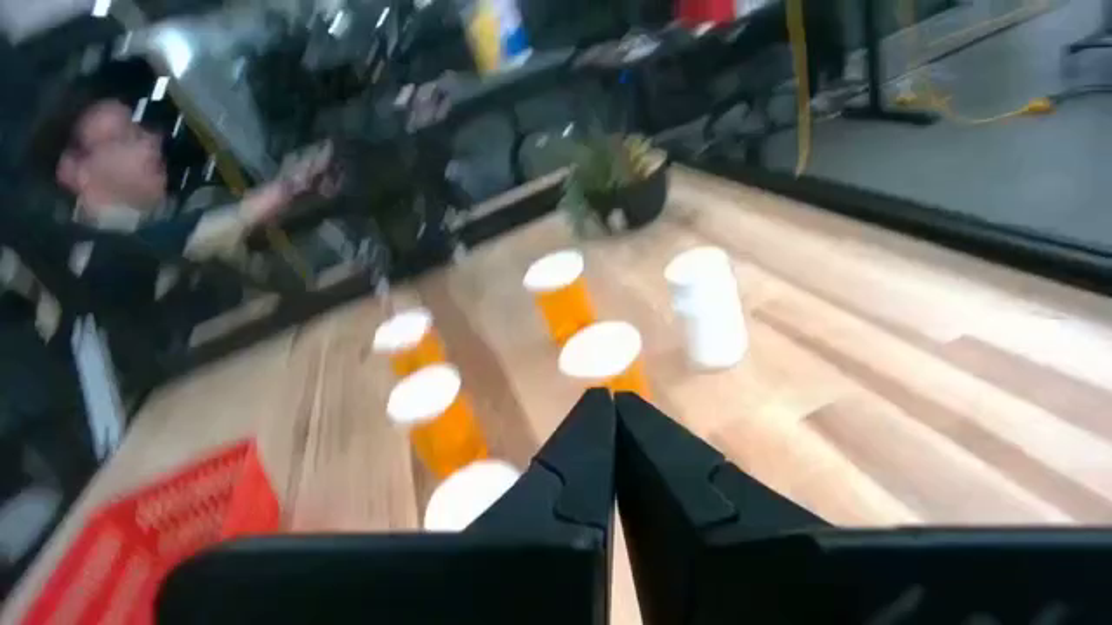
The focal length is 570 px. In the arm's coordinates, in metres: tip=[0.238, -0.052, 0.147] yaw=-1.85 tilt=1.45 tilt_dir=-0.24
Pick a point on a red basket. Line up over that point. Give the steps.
Red basket: at (211, 504)
Spot straight below the gripper: below the image
Offset right in the image ≈ -0.312 m
Offset up in the image ≈ 0.189 m
Image right, in the arm's axes = (cos(yaw), sin(yaw)) = (cos(-1.85), sin(-1.85)) = (-0.276, -0.961)
Image up, in the arm's axes = (-sin(yaw), cos(yaw)) = (0.961, -0.276)
Move = offset right × image right + offset up × image up = -0.312 × (-0.276, -0.961) + 0.189 × (0.961, -0.276) = (0.268, 0.248) m
New position = tip + move = (0.238, -0.052) + (0.268, 0.248) = (0.506, 0.196) m
Distance to move = √(0.268² + 0.248²) = 0.365 m
Lined up already (within 0.02 m)? 0.365 ≥ 0.02, so no
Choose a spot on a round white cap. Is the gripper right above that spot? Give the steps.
Round white cap: at (553, 271)
Spot straight below the gripper: below the image
Offset right in the image ≈ -0.052 m
Offset up in the image ≈ 0.310 m
Image right, in the arm's axes = (cos(yaw), sin(yaw)) = (cos(-1.85), sin(-1.85)) = (-0.276, -0.961)
Image up, in the arm's axes = (-sin(yaw), cos(yaw)) = (0.961, -0.276)
Move = offset right × image right + offset up × image up = -0.052 × (-0.276, -0.961) + 0.310 × (0.961, -0.276) = (0.312, -0.036) m
New position = tip + move = (0.238, -0.052) + (0.312, -0.036) = (0.550, -0.088) m
Distance to move = √(0.312² + (-0.036)²) = 0.314 m
Lined up (within 0.02 m)? 0.314 ≥ 0.02, so no
